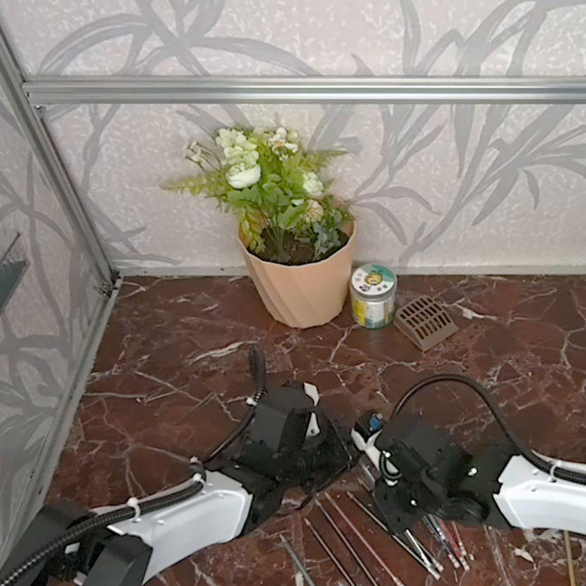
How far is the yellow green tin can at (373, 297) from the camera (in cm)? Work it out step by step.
Physical size ≈ 11.4 cm
Endpoints: (373, 265), (373, 329)
Size in pixels = 329 - 265 = 64 px
Focal length ≈ 630 px
Distance from the camera = focal length × physical size / size in pixels = 630 × 11.4 / 64 = 112.2 cm
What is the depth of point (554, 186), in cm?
113.2
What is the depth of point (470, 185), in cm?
112.9
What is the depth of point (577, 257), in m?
1.261
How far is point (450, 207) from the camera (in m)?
1.167
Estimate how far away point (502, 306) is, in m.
1.186
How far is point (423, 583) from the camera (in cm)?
85.8
